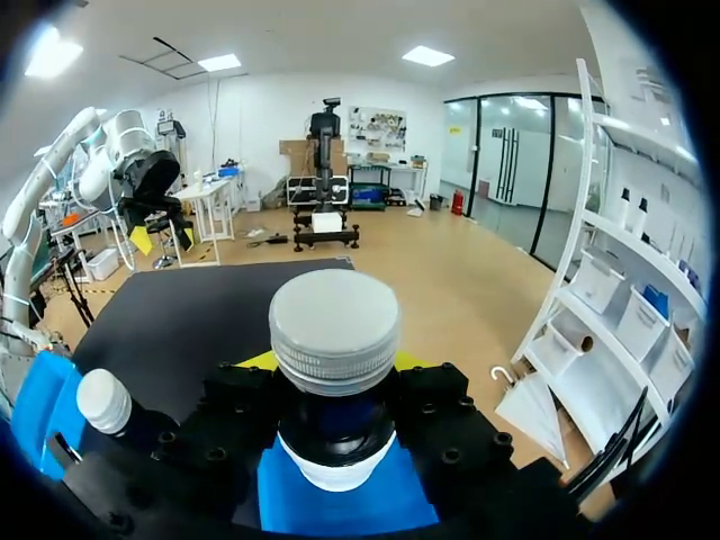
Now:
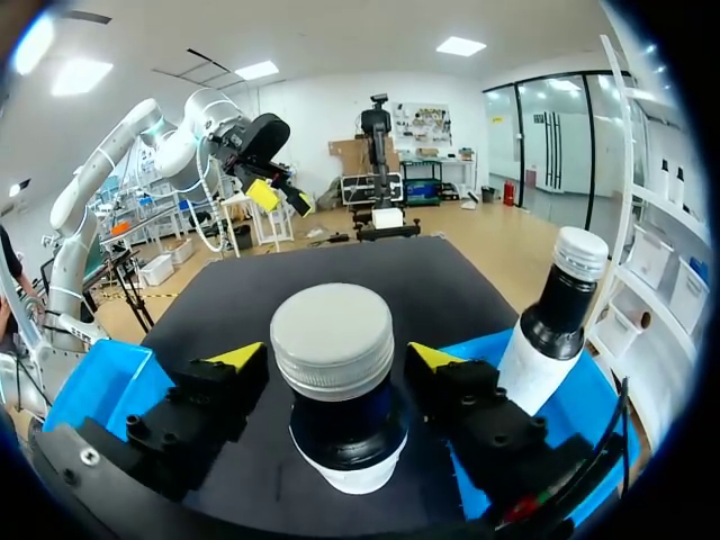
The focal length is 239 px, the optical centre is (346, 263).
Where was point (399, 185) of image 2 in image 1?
[345, 188]
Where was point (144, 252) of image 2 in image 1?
[93, 243]
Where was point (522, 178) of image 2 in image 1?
[473, 188]
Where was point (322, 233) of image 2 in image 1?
[262, 233]
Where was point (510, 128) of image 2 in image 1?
[466, 140]
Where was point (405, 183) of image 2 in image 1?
[351, 187]
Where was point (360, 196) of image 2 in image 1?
[304, 197]
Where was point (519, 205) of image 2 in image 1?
[467, 215]
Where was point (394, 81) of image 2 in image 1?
[353, 84]
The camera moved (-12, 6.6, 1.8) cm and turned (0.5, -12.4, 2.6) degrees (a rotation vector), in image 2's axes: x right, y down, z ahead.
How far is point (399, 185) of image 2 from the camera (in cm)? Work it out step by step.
Same point in image 1: (345, 188)
Lens distortion: small
With the camera's turn undone = (345, 188) rotated by (-0.5, 12.4, -2.6) degrees = (394, 188)
Disparity in x = 394 - 399 = -5 px, too small to triangulate
Estimated depth ~ 345.0 cm
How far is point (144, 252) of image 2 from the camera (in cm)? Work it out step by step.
Same point in image 1: (93, 243)
Lens distortion: too large to triangulate
Estimated depth ~ 304.6 cm
